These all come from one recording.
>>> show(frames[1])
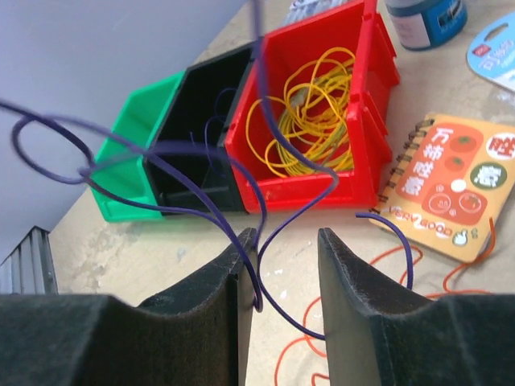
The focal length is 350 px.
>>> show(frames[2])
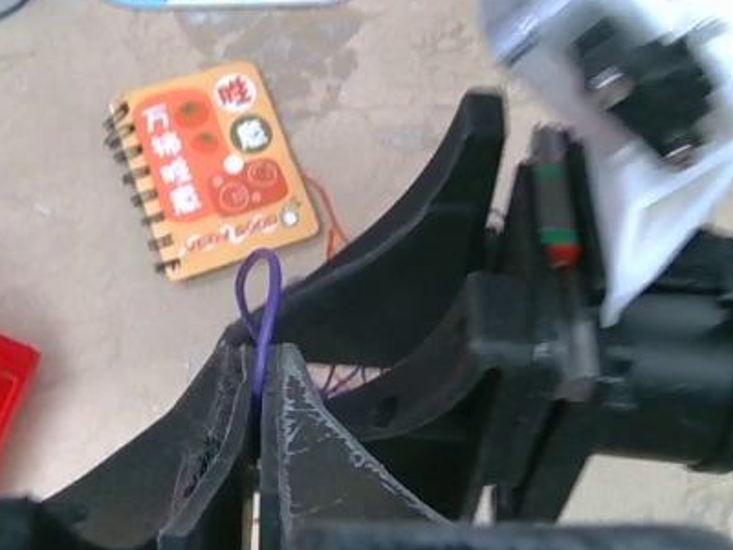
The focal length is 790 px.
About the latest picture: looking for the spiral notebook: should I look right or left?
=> Left
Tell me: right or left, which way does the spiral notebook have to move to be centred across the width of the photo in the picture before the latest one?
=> Left
